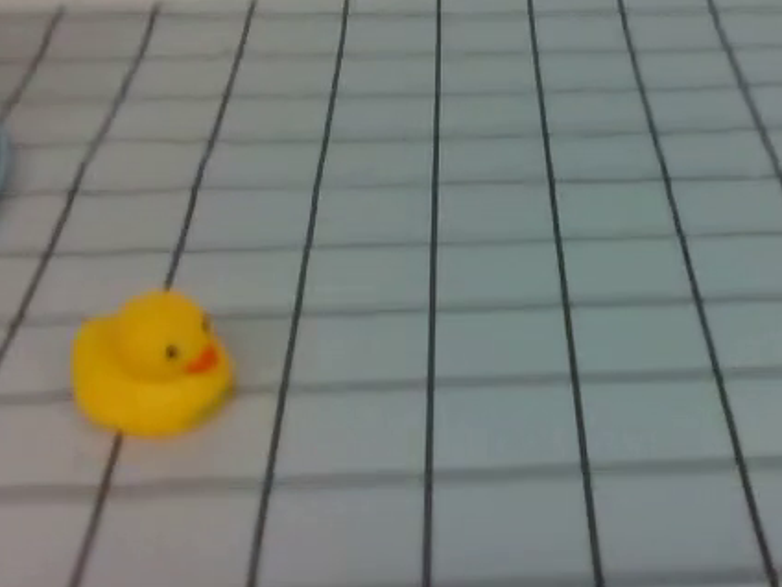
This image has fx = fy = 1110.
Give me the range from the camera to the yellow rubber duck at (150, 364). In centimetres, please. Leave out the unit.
28

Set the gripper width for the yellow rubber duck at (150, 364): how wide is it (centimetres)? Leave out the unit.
4

